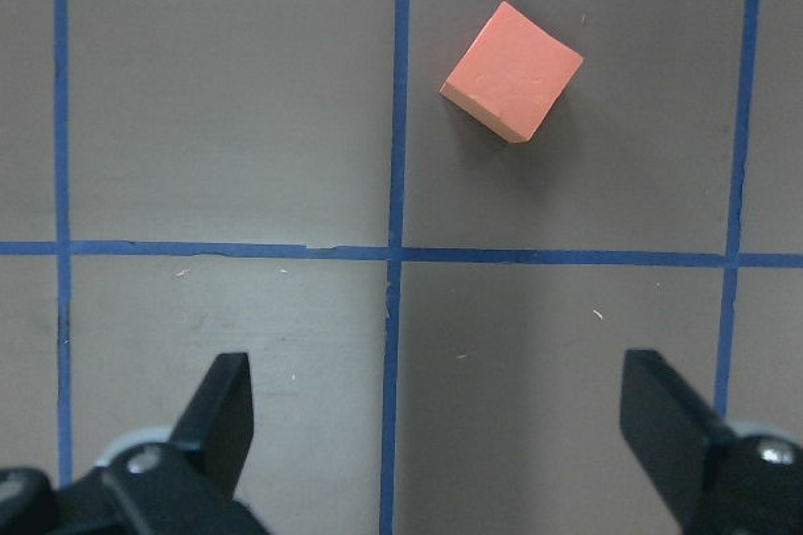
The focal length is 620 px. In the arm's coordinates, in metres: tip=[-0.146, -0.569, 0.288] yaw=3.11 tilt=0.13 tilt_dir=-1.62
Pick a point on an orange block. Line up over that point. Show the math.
Orange block: pixel (507, 79)
Spot straight below the gripper: (416, 240)
Offset right in the image ≈ 0.055 m
Offset up in the image ≈ 0.105 m
Image right, in the arm's axes = (cos(yaw), sin(yaw)) = (cos(3.11), sin(3.11)) = (-1.000, 0.032)
Image up, in the arm's axes = (-sin(yaw), cos(yaw)) = (-0.032, -1.000)
Move = offset right × image right + offset up × image up = 0.055 × (-1.000, 0.032) + 0.105 × (-0.032, -1.000) = (-0.058, -0.103) m
New position = tip + move = (-0.146, -0.569) + (-0.058, -0.103) = (-0.204, -0.672) m
Length of the move = √((-0.058)² + (-0.103)²) = 0.118 m
Lined up already (within 0.02 m)? 0.118 ≥ 0.02, so no
